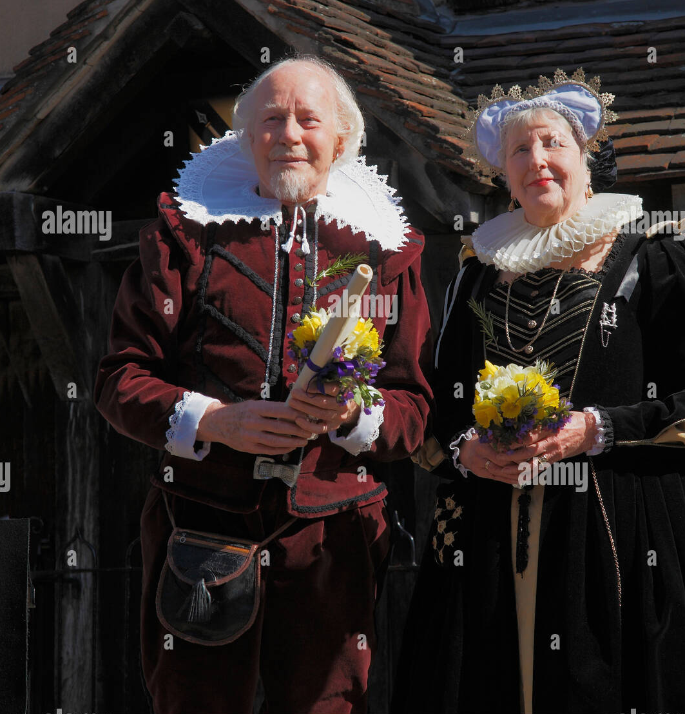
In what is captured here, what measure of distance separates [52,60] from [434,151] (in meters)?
1.78

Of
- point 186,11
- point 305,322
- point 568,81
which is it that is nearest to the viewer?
point 305,322

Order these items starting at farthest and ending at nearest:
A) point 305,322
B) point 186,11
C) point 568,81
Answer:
point 186,11, point 568,81, point 305,322

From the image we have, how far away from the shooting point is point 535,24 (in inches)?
238

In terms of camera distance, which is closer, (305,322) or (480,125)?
(305,322)

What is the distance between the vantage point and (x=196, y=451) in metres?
2.95

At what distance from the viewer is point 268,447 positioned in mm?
2853

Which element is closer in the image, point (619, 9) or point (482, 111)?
point (482, 111)

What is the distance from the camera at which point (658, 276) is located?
10.5ft

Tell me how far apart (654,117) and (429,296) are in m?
1.22

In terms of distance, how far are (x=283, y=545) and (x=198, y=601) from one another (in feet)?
0.81

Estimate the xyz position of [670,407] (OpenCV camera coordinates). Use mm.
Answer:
(825, 128, 3054)

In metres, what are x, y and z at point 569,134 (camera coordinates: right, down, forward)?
(0.62, -0.61, 3.30)

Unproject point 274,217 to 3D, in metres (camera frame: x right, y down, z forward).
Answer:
(-0.18, -0.37, 3.20)

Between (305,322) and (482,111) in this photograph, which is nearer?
(305,322)

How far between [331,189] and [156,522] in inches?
39.3

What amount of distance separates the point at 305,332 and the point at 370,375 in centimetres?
18

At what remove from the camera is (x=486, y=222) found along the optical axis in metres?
3.49

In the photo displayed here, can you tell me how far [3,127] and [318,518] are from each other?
2943 mm

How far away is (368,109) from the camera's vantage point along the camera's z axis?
4726 mm

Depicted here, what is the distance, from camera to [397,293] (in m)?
3.21

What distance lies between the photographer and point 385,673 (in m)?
5.18

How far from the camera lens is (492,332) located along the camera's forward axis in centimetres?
331
